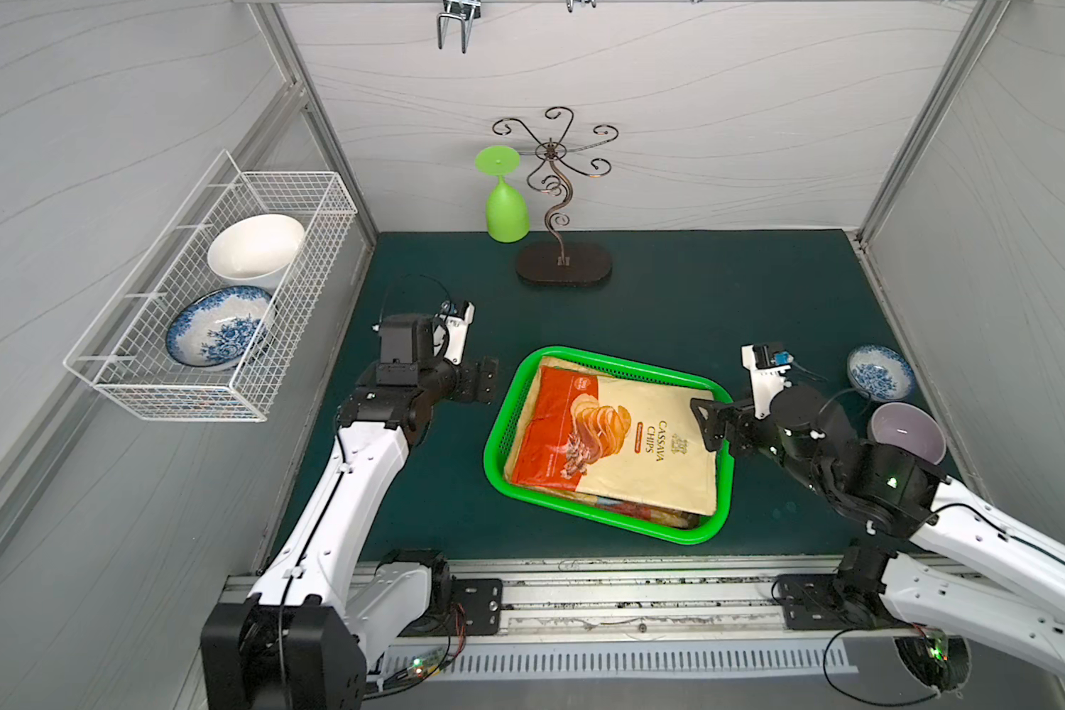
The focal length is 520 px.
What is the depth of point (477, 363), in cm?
72.9
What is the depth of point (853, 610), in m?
0.666
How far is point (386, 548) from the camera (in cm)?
68.1
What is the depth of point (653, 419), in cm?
82.2
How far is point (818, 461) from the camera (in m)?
0.553
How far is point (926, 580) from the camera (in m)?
0.614
